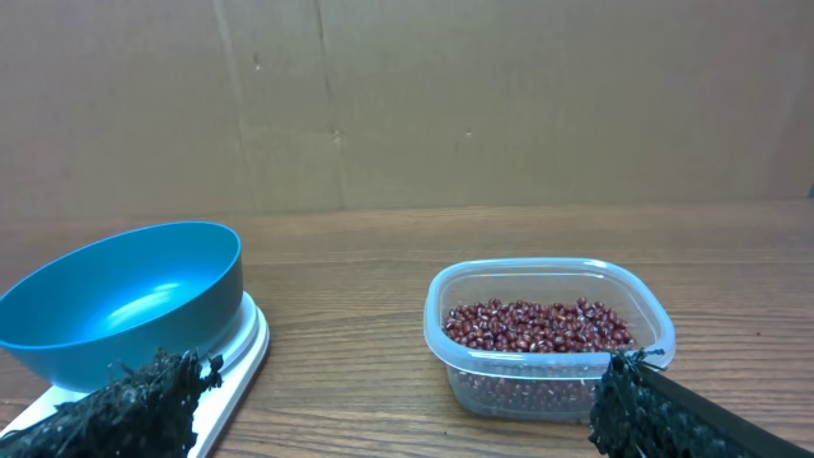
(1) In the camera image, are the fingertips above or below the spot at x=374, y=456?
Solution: above
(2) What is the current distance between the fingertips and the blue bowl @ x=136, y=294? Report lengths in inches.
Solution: 14.9
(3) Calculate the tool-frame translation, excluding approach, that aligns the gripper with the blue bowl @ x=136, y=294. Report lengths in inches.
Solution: 9.8 to the left / 5.7 down
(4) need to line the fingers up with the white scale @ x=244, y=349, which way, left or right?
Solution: left
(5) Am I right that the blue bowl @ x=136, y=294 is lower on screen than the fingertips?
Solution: no
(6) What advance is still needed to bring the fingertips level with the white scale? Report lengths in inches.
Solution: 7.4
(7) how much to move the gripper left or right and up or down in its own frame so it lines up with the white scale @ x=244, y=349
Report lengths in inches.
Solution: 5.1 to the left / 6.2 down
